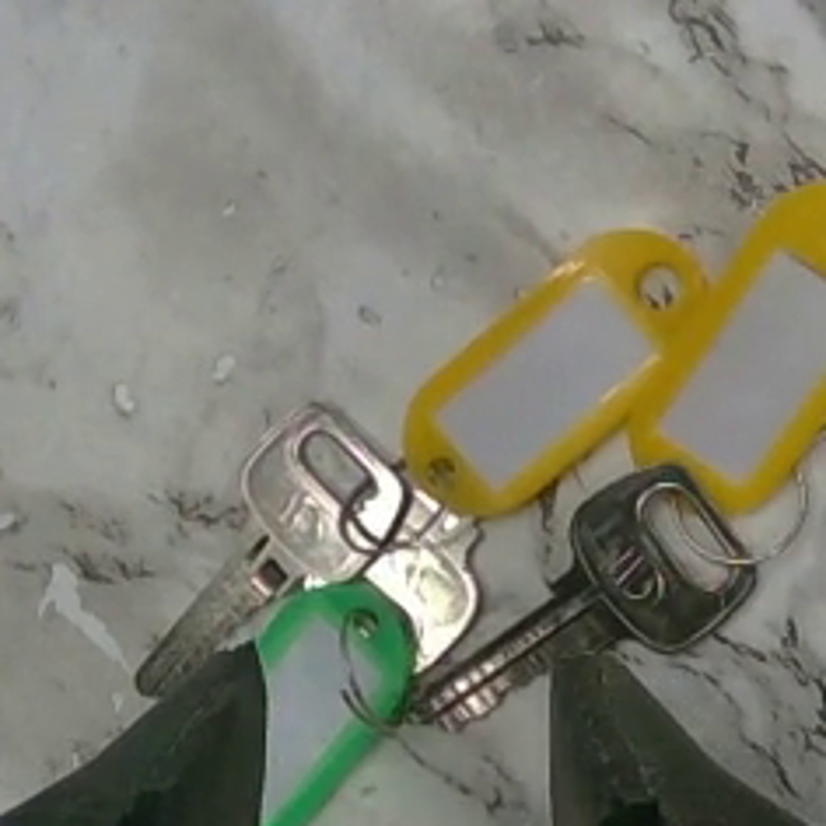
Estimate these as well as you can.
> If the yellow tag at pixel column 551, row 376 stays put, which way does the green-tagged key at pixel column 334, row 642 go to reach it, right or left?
Right.
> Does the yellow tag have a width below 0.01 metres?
Nope.
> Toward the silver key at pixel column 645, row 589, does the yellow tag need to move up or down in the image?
Down.
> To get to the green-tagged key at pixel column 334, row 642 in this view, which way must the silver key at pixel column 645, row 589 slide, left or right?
Left.
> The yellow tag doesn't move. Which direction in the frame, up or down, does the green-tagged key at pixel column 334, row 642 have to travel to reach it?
Up.
